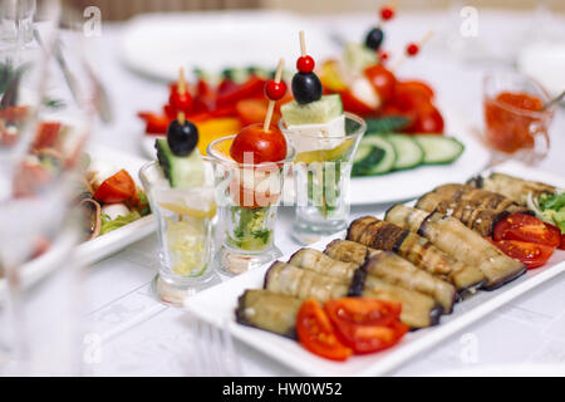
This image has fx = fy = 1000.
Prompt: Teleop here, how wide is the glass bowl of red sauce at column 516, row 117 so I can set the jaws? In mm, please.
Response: ~61 millimetres

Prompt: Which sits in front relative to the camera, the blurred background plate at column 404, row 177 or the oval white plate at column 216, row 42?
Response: The blurred background plate

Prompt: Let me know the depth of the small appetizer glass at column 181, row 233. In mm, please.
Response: ~608 millimetres

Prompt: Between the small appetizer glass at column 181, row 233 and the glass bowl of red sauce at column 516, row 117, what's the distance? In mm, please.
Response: ~358 millimetres

